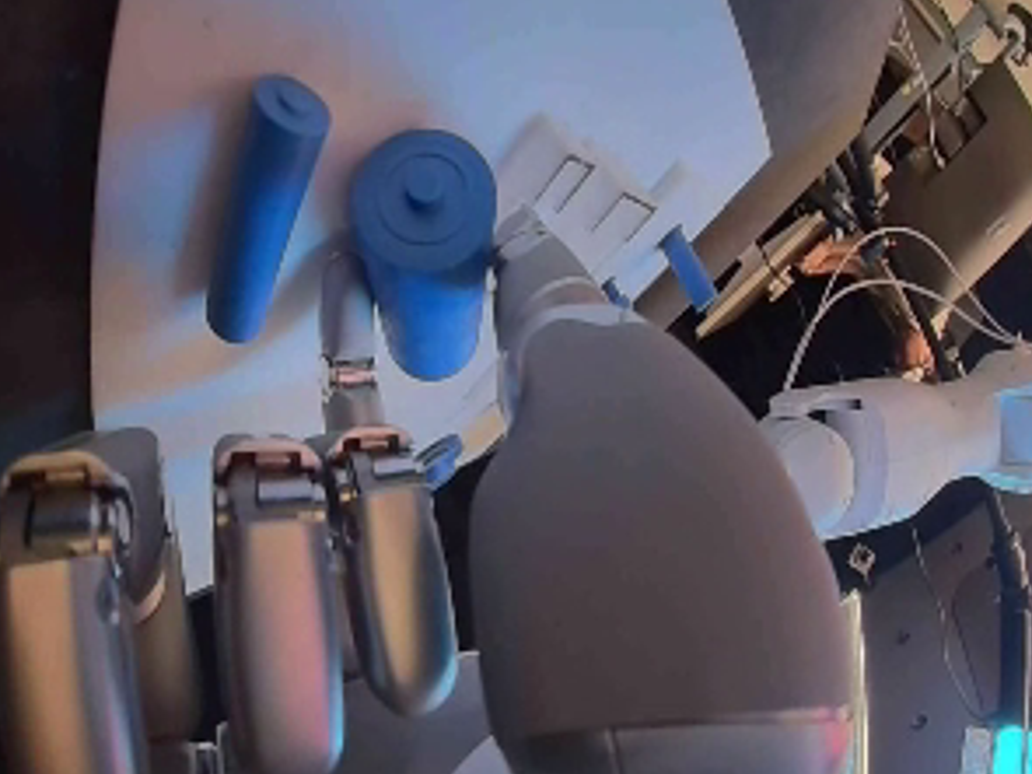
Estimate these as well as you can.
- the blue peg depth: 7.8 cm
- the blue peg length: 4.8 cm
